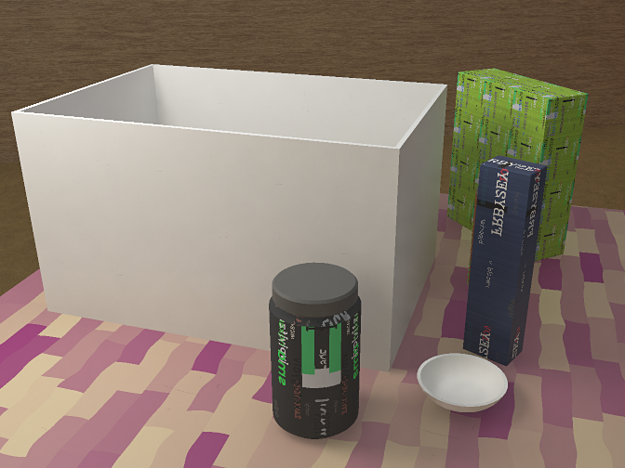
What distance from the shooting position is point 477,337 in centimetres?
68.2

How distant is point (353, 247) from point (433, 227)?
0.24m

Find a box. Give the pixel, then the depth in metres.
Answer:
(503, 256), 0.633 metres

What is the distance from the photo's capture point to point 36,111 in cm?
71.3

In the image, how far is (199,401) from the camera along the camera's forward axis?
2.059 feet

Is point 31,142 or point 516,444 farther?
point 31,142

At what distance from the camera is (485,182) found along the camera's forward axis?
621 mm

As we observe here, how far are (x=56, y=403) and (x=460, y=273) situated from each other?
0.47m

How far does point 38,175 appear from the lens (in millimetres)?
706

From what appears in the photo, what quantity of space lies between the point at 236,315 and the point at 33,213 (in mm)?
234

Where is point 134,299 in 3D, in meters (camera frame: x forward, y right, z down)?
(0.730, -0.183, 0.067)

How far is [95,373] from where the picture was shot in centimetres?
66.8

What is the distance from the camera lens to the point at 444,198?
3.539ft

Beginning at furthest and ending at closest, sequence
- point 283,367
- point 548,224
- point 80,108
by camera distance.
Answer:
1. point 548,224
2. point 80,108
3. point 283,367

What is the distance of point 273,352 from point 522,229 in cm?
24.1

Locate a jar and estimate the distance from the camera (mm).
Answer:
[315, 349], 537 mm

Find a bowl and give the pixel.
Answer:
(462, 382)

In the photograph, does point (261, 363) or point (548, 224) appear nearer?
point (261, 363)

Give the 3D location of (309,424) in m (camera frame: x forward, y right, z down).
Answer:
(0.567, -0.002, 0.154)

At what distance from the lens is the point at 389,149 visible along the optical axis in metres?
0.58
